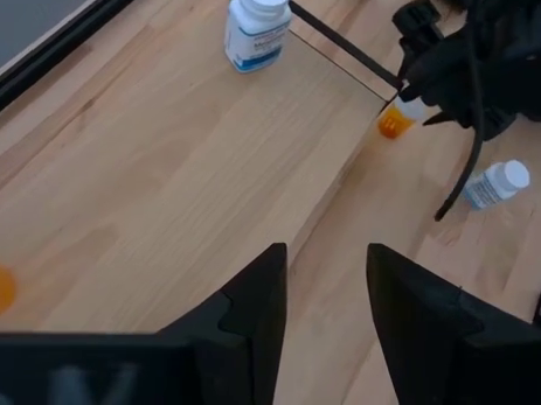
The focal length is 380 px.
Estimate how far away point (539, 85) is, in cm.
30.6
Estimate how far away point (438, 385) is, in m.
0.065
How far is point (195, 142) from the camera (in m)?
0.332
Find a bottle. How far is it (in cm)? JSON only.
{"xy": [259, 15], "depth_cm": 30.4}
